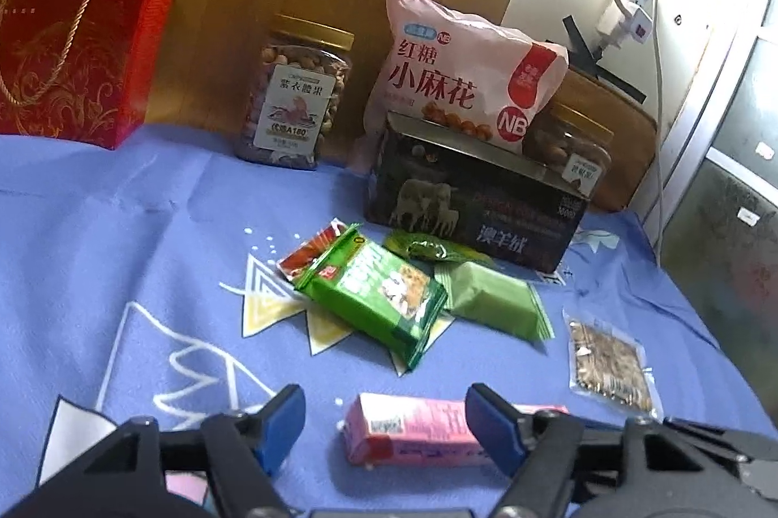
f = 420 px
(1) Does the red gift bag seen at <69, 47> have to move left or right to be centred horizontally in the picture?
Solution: right
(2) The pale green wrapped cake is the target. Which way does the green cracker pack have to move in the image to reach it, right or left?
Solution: right
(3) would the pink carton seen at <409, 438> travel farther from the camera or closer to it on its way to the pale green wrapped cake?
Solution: farther
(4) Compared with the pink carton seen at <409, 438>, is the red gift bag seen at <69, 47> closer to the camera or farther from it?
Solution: farther
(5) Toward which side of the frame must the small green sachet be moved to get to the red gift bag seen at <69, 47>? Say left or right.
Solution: left
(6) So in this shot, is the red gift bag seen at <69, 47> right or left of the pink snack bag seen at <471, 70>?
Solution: left
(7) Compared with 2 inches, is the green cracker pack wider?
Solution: yes
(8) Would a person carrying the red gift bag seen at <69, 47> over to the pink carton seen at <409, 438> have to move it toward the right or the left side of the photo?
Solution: right
